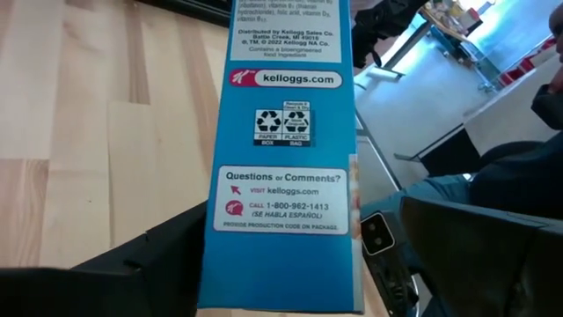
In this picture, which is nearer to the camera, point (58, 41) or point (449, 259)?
point (449, 259)

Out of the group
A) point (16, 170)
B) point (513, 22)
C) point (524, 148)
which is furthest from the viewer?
point (513, 22)

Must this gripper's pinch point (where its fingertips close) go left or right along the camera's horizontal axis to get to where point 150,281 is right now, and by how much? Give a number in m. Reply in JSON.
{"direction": "left", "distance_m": 0.040}

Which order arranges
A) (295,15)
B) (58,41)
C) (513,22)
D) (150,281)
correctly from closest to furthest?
(150,281) < (295,15) < (58,41) < (513,22)

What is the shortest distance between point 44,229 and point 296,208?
9.35 inches

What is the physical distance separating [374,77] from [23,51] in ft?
9.812

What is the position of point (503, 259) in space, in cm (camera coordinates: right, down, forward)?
(4.9, 2.2, 6.3)

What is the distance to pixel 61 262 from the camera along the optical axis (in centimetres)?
21.1

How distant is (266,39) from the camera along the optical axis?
0.094 metres

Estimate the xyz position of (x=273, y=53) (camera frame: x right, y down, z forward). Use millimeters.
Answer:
(-4, -35, 92)

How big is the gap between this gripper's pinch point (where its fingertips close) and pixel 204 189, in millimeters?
222

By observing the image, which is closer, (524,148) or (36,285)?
(36,285)

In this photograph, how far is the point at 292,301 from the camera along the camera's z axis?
2.82 inches

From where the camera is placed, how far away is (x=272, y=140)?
0.274 ft

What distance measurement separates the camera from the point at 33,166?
0.777ft

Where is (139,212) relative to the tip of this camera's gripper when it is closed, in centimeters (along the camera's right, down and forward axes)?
(-14.3, 2.8, 15.1)

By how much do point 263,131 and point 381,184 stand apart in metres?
2.110

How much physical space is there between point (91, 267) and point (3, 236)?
217mm

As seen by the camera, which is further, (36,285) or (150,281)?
(150,281)

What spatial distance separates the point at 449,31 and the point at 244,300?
266.0 cm

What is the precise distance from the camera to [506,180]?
65.5cm

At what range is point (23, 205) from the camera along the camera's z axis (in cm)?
21.9

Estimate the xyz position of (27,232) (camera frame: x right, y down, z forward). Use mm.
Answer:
(-192, 53, 211)

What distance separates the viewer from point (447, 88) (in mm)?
3460

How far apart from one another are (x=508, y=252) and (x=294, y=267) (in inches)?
1.91

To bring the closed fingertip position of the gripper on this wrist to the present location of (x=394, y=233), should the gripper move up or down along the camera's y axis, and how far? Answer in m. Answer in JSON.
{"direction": "down", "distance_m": 0.068}

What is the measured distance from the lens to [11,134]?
24.3 centimetres
